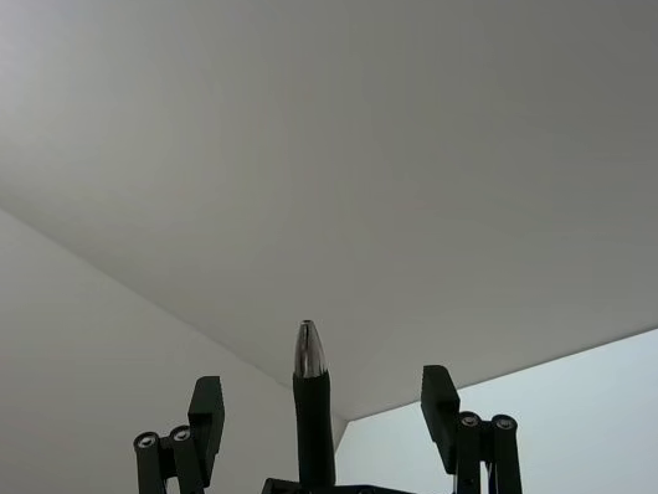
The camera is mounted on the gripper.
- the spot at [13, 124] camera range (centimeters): 54.0
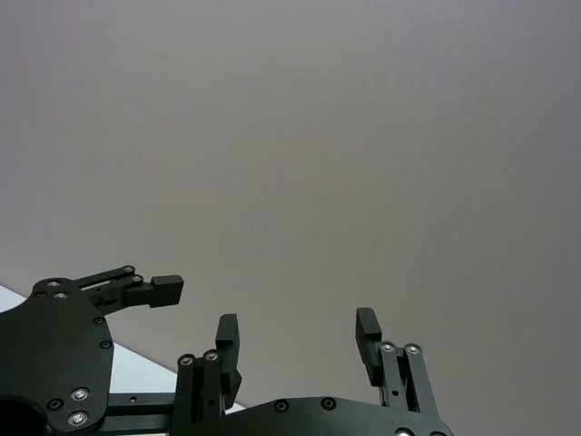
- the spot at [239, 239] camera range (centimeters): 38.6
